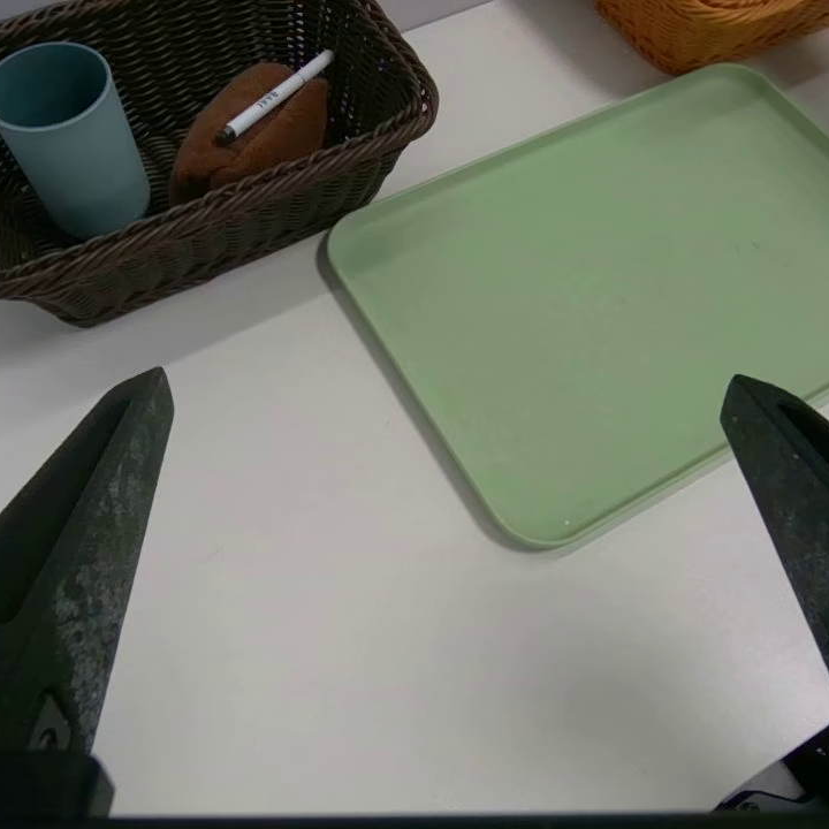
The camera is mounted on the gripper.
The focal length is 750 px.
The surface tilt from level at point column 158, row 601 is 0 degrees.
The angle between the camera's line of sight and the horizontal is 63 degrees.
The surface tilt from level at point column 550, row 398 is 0 degrees.
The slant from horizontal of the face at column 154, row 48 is 85 degrees.
